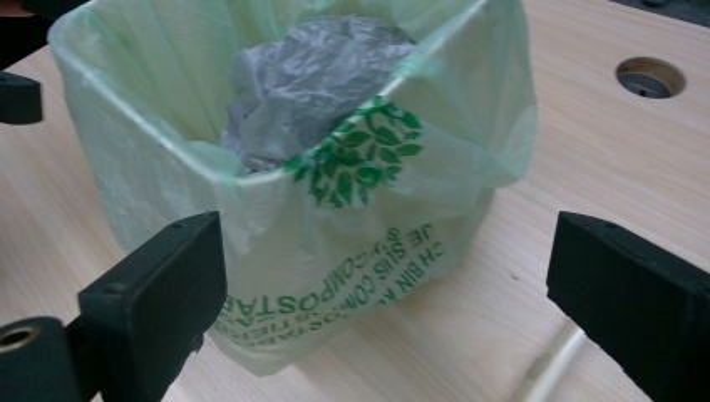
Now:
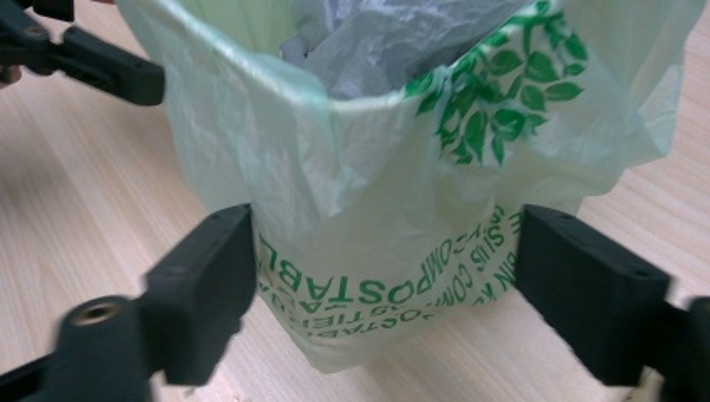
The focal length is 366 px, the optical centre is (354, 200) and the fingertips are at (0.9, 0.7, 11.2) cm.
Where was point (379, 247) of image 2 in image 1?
[284, 270]
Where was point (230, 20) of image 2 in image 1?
[181, 92]
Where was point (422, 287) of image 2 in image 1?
[326, 296]
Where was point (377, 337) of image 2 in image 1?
[309, 338]
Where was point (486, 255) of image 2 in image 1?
[389, 266]
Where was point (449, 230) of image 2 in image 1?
[346, 252]
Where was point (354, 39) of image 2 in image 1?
[271, 114]
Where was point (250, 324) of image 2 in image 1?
[207, 342]
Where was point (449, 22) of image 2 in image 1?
[337, 99]
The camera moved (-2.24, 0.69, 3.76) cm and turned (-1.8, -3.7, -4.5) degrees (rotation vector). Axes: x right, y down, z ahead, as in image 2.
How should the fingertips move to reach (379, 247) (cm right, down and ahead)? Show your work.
In image 1: (284, 270)
Lens distortion: small
With the camera's turn undone = (284, 270) rotated by (1.8, 3.7, 4.5) degrees = (304, 253)
Shift in x = 304 − 379 = -75 px
Pixels from centre = 304 − 354 = -50 px
Depth = (focal length × move right − pixels from centre × move ahead) / shift = (366 × (-2.24) − (-50) × 3.76) / (-75) = (-819.84 − (-188)) / (-75) = -631.84 / (-75) = 8.4 cm
Right of the camera = (x − centre x) × depth / focal length = (379 − 354) × 8.4 / 366 = 0.6 cm
Down from the camera = (y − centre y) × depth / focal length = (247 − 200) × 8.4 / 366 = 1.1 cm
From the fingertips = (right, down, depth) − fingertips = (0.6, 1.1, 8.4) − (0.9, 0.7, 11.2) = (-0.3, 0.4, -2.8) cm
Is that point where the fingertips would close? maybe
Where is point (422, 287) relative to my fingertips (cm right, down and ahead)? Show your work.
In image 1: (326, 296)
Lens distortion: small
With the camera's turn undone = (326, 296) rotated by (1.8, 3.7, 4.5) degrees = (343, 282)
Shift in x = 343 − 422 = -79 px
Pixels from centre = 343 − 354 = -11 px
Depth = (focal length × move right − pixels from centre × move ahead) / shift = (366 × (-2.24) − (-11) × 3.76) / (-79) = (-819.84 − (-41.36)) / (-79) = -778.48 / (-79) = 9.9 cm
Right of the camera = (x − centre x) × depth / focal length = (422 − 354) × 9.9 / 366 = 1.8 cm
Down from the camera = (y − centre y) × depth / focal length = (287 − 200) × 9.9 / 366 = 2.4 cm
From the fingertips = (right, down, depth) − fingertips = (1.8, 2.4, 9.9) − (0.9, 0.7, 11.2) = (0.9, 1.7, -1.3) cm
Is that point where the fingertips would close? maybe
